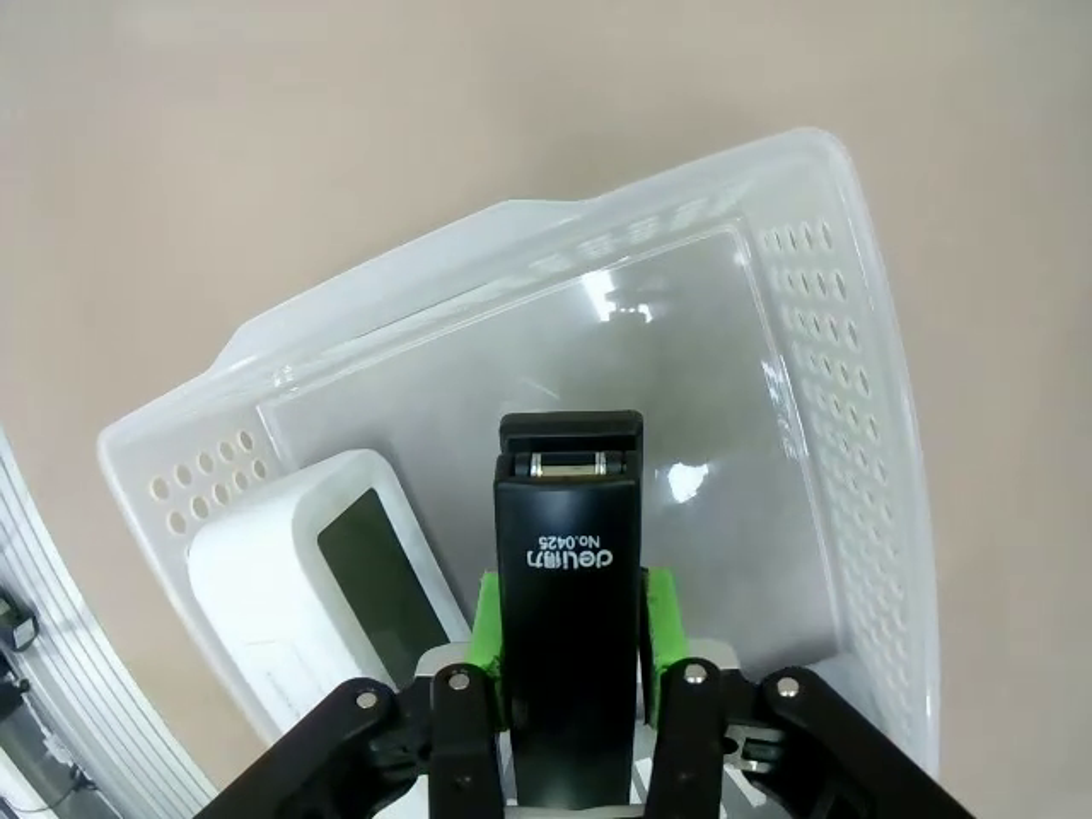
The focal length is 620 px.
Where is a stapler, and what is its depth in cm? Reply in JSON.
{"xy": [570, 582], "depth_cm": 11.9}
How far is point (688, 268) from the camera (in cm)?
19.3
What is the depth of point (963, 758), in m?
0.237
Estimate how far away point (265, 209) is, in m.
0.205
